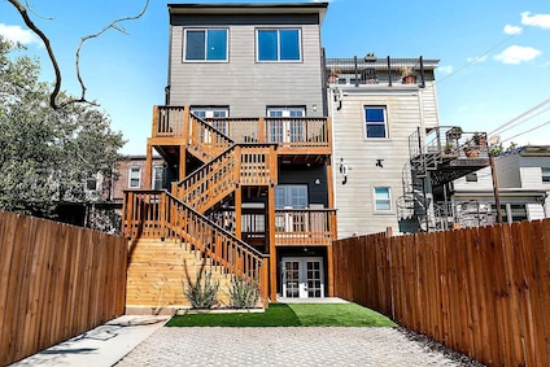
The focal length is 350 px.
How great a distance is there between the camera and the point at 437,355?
4843 millimetres

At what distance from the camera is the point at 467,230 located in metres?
4.79

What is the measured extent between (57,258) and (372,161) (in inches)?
507

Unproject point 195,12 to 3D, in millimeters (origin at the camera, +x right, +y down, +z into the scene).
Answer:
(-3544, -7469, 15624)

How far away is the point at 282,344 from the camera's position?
5.45m

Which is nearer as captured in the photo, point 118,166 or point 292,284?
point 292,284

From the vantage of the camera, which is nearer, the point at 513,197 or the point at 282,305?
the point at 282,305

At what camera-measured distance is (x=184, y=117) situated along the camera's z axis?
12019mm

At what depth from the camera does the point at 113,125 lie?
21421mm

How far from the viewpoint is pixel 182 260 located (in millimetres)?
8290

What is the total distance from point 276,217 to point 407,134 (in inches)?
274

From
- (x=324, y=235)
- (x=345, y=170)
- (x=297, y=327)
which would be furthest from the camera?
(x=345, y=170)

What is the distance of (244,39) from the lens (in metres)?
15.9

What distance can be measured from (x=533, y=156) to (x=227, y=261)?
19.2 metres

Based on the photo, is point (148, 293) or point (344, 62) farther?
point (344, 62)

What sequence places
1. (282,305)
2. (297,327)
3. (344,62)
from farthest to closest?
1. (344,62)
2. (282,305)
3. (297,327)

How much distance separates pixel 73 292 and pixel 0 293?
1779 millimetres

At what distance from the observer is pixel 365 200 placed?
49.0ft

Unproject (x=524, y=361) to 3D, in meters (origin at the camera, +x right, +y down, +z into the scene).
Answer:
(2.50, 1.80, 3.66)

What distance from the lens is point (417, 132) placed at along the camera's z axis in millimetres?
15512

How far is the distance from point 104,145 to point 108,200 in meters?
3.30

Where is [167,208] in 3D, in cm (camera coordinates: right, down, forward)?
(-273, 63, 878)

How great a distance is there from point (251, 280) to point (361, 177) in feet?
27.2
